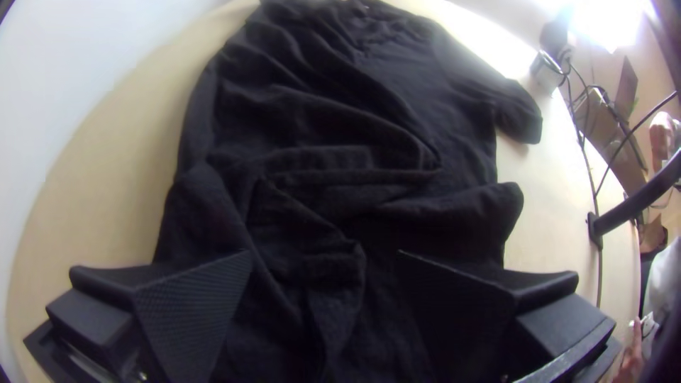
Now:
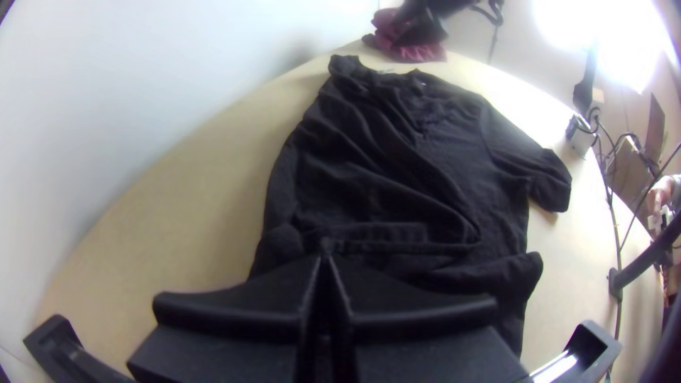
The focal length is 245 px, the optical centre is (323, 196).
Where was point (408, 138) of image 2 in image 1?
[346, 55]
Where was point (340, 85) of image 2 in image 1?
[270, 11]
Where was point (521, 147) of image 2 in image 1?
[481, 73]
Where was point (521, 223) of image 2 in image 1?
[488, 151]
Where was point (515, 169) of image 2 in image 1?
[476, 93]
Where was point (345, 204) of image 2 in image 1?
[267, 131]
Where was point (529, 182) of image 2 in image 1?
[494, 107]
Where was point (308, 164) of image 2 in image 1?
[226, 91]
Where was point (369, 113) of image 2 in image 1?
[300, 33]
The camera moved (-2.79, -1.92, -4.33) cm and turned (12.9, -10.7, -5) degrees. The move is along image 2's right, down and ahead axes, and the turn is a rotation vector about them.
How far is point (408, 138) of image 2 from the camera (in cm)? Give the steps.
Same point in image 1: (346, 55)
Lens distortion: too large to triangulate
Depth: about 29.7 cm
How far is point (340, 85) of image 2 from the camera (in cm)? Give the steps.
Same point in image 1: (270, 11)
Lens distortion: too large to triangulate
Depth: about 39.4 cm
